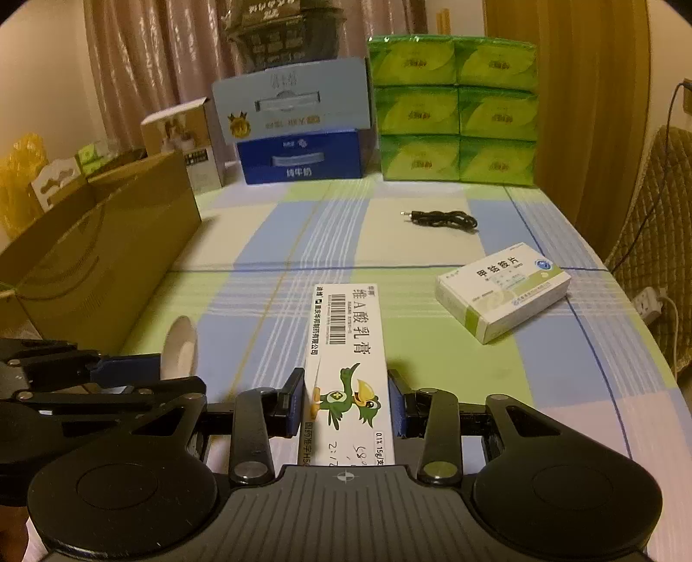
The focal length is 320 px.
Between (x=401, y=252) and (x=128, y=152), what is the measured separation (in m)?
1.424

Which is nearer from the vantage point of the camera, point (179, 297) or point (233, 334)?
point (233, 334)

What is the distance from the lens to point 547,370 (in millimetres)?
214

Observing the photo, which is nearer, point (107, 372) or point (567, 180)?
point (107, 372)

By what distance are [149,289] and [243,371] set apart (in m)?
0.186

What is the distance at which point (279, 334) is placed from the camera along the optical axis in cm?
27.8

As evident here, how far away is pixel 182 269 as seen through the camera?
0.381m

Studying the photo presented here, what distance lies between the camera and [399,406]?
0.351 ft

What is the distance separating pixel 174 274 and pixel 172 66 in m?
1.544

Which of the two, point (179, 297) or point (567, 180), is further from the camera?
point (567, 180)

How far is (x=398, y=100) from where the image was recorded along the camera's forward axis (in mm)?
428

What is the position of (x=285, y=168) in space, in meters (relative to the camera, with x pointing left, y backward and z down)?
(0.108, -0.548, -0.237)

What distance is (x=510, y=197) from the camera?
0.444 metres

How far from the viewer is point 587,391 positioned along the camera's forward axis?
7.47 inches

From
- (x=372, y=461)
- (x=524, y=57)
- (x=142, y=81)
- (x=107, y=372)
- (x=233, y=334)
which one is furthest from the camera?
(x=142, y=81)

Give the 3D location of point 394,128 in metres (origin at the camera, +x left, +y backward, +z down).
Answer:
(-0.079, -0.459, -0.271)

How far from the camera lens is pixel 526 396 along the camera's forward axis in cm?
20.1

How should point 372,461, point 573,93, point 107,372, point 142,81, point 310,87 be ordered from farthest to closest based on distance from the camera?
point 142,81
point 573,93
point 310,87
point 107,372
point 372,461

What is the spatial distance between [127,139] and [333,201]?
1835 millimetres

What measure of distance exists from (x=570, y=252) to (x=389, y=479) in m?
0.392

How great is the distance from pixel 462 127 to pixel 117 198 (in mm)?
482

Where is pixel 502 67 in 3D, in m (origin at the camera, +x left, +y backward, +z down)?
(-0.236, -0.351, -0.348)

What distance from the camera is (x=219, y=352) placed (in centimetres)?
26.7
